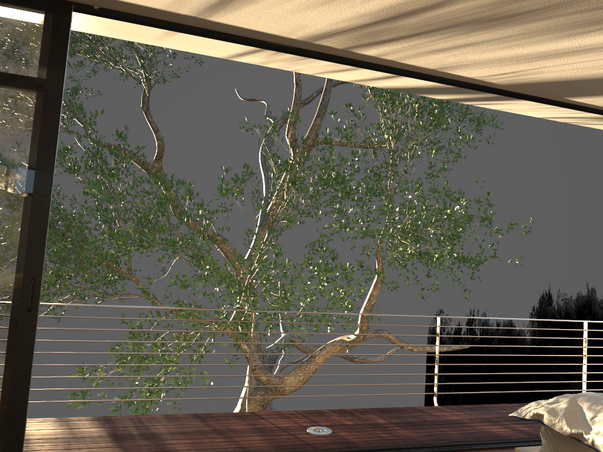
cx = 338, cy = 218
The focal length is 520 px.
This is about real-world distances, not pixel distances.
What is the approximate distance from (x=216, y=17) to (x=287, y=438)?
2.63m

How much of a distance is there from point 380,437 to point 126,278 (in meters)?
6.77

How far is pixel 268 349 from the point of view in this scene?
12427mm

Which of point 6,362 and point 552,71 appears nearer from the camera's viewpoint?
point 6,362

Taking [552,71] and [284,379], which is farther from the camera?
[284,379]

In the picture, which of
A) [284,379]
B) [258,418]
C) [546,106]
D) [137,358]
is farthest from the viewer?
[284,379]

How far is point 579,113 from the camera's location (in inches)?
169

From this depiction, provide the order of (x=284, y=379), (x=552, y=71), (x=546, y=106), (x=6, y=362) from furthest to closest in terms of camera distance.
1. (x=284, y=379)
2. (x=546, y=106)
3. (x=552, y=71)
4. (x=6, y=362)

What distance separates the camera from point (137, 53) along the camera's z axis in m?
8.94

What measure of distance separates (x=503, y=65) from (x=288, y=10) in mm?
1330

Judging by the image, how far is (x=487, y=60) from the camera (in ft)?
9.88

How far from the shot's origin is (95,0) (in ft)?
9.05

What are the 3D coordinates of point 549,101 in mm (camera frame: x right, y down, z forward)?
(1581, -871, 3882)

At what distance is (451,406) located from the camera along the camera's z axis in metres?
4.49

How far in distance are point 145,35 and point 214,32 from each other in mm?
638

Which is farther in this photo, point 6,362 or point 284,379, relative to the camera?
point 284,379

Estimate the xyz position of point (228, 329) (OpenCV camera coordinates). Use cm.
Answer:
(-206, 210, 981)

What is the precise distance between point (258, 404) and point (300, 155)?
5.61 m

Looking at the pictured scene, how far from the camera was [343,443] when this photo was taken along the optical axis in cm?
340

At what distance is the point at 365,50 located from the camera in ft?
10.2

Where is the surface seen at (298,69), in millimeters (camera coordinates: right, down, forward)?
(-297, -1119, 3906)

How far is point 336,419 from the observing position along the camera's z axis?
390cm

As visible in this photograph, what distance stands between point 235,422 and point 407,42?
2.79 metres
